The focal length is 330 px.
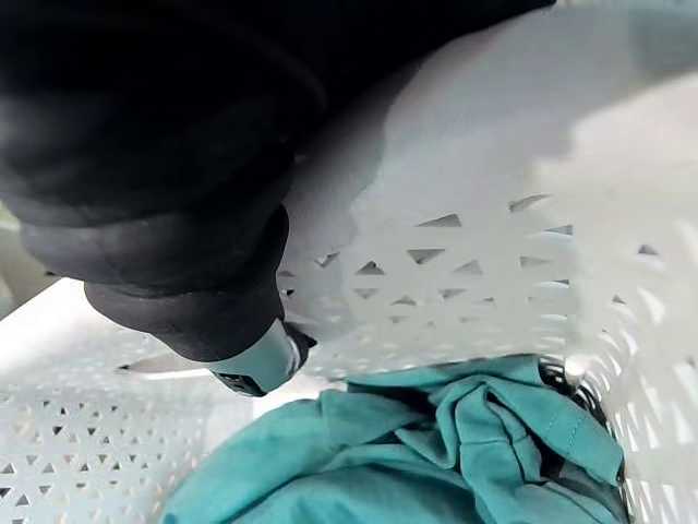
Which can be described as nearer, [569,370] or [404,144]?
[404,144]

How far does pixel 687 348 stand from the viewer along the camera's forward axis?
84 millimetres

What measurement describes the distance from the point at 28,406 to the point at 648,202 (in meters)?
0.273

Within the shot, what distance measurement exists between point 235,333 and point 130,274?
24 millimetres

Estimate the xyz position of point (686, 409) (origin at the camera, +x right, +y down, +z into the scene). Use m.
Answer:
(0.096, 0.038, 0.089)

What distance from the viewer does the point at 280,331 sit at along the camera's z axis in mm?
94

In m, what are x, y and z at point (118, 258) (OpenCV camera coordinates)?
(-0.043, -0.003, 0.063)

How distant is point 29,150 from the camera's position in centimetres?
4.8

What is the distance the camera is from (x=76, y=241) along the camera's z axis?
65mm

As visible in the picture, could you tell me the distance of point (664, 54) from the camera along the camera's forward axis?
0.051 m

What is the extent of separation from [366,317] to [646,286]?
3.14 inches

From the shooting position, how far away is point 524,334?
0.136 metres

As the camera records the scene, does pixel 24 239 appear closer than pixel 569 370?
Yes

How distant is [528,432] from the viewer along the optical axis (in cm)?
15.7

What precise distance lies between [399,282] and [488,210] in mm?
30

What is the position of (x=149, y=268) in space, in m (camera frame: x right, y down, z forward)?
(-0.035, -0.001, 0.061)

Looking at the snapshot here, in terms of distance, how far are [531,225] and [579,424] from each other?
0.123 metres

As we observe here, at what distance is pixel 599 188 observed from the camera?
0.237ft

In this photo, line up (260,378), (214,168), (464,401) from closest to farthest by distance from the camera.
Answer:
(214,168), (260,378), (464,401)

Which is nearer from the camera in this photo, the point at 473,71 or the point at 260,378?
the point at 473,71

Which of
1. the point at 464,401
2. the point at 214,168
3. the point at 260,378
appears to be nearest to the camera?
the point at 214,168

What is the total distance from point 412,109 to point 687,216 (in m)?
0.063

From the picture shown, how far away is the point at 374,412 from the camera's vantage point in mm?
179
